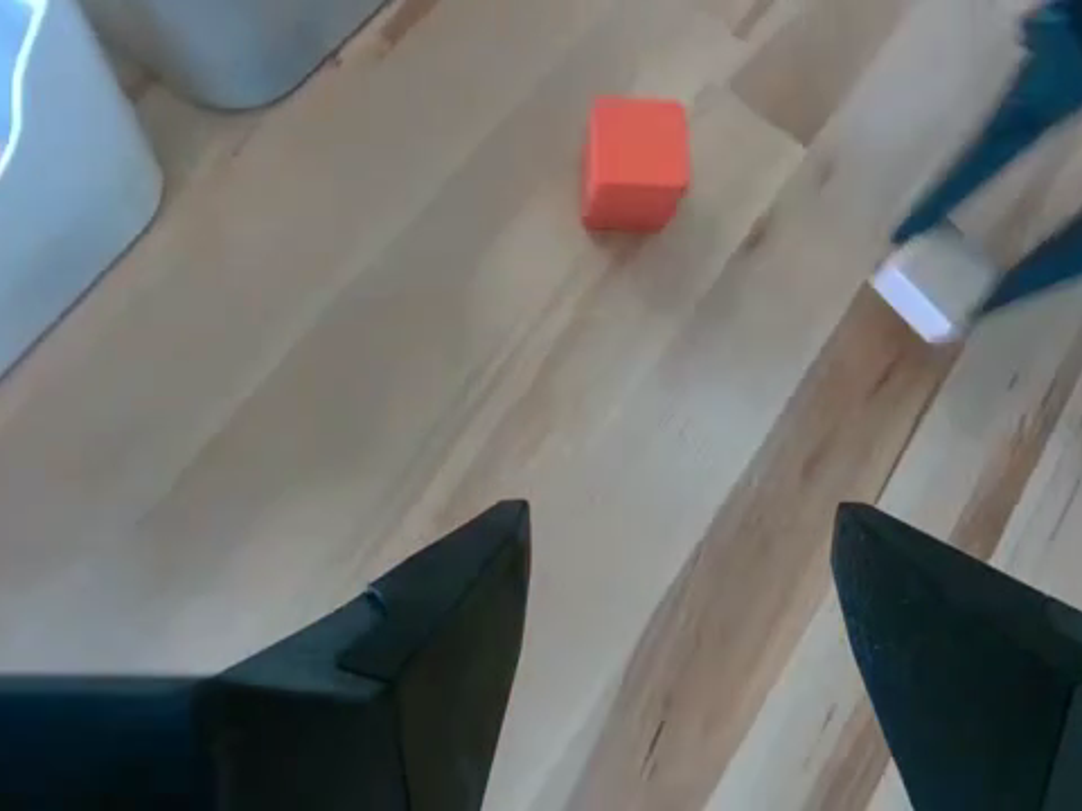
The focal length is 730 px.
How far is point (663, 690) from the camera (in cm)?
21.9
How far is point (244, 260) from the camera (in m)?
0.222
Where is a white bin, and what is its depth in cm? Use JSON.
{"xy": [84, 183], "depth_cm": 18.2}
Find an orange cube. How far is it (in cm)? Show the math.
Pixel: (639, 167)
Edge pixels: (636, 100), (636, 230)
Size in pixels = 230 - 100 = 130 px
Physical size: about 4.1 cm
Depth = focal length * physical size / size in pixels = 730 * 4.1 / 130 = 23.0 cm
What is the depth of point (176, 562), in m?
0.201
